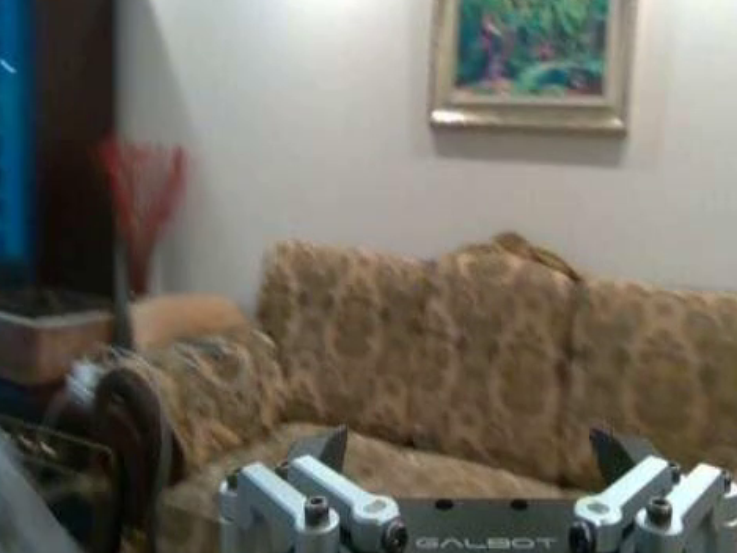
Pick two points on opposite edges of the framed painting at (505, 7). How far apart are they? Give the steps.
Physical size ≈ 77.1 cm
Edges: (435, 4), (634, 15)
Size in pixels = √((634 − 435)² + (15 − 4)²) = 199 px
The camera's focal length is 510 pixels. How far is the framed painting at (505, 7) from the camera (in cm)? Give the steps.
Depth = focal length × physical size / size in pixels = 510 × 77.1 / 199 = 197.6 cm
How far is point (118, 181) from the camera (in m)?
2.380
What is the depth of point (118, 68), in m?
2.662
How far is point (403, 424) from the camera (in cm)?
183.6
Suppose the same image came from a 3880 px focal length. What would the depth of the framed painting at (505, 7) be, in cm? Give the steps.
Depth = focal length × physical size / size in pixels = 3880 × 77.1 / 199 = 1503.3 cm
